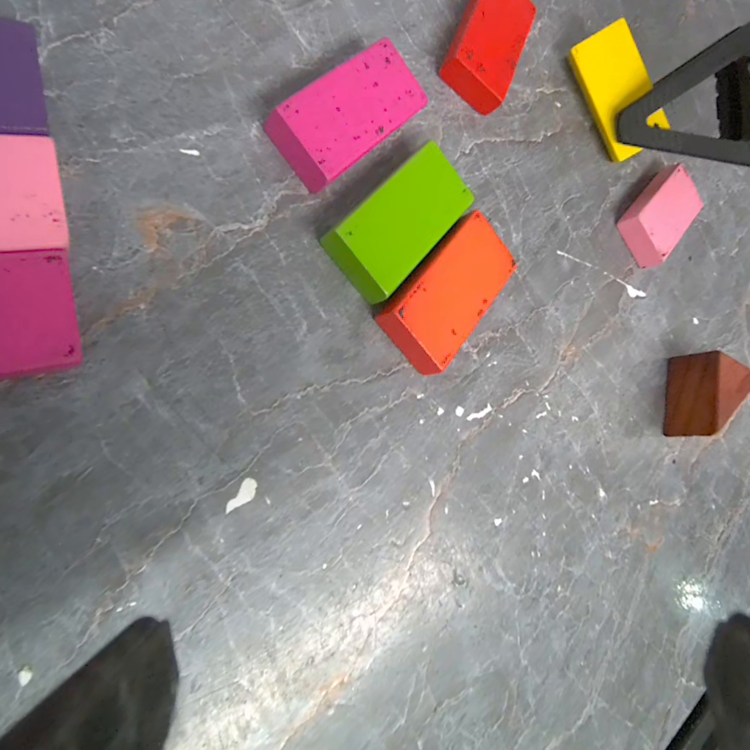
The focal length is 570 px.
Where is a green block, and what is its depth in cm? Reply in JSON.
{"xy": [395, 227], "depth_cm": 20.9}
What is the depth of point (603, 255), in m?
0.298
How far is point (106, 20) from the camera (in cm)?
17.9
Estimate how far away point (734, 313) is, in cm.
36.1
